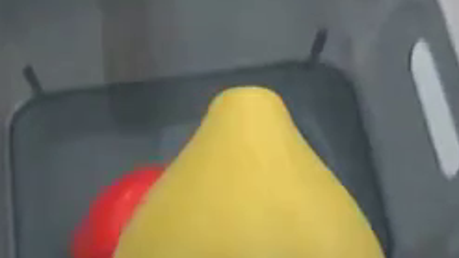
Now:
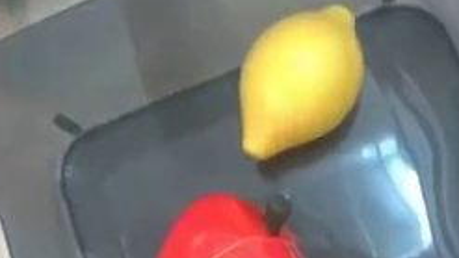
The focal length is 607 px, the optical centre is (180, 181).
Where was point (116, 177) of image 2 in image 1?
[60, 137]
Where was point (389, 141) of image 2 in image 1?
hidden
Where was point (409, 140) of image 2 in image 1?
hidden
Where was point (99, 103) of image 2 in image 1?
[63, 70]
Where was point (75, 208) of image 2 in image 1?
[16, 154]
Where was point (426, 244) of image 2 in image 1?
hidden
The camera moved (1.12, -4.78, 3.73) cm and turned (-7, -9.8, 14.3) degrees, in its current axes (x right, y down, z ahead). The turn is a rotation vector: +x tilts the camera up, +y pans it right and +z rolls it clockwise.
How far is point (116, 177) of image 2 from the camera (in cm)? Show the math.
In image 1: (60, 137)
Lens distortion: small
Corrected for the turn = (60, 137) rotated by (7, 9.8, -14.3) degrees = (147, 82)
Parallax in y = 82 - 177 = -95 px
Pixels from centre = 82 - 181 = -99 px
Depth = (focal length * move down - pixels from centre * move ahead) / parallax = (607 * (-4.78) - (-99) * 3.73) / (-95) = (-2901.46 - (-369.27)) / (-95) = -2532.19 / (-95) = 26.7 cm
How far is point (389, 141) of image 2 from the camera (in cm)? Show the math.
In image 1: hidden, so can't triangulate
Depth ~ 24.1 cm
